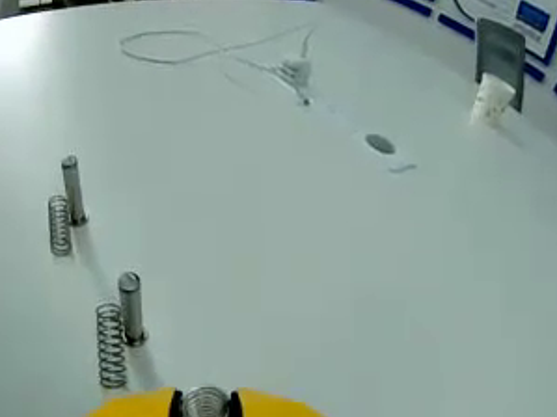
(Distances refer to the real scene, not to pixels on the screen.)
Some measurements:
Going straight from pixel 526,250 to pixel 472,40 covers 74.3 inches.
The distance from the camera to pixel 472,40 is 71.5 inches.
Between pixel 526,250 and pixel 27,196, the one closer to the camera is pixel 27,196.
Comparing how far pixel 205,406 and pixel 220,283 are from the camera, the nearer is pixel 205,406.
For pixel 53,254 versus pixel 107,390, closer to the camera is pixel 107,390.
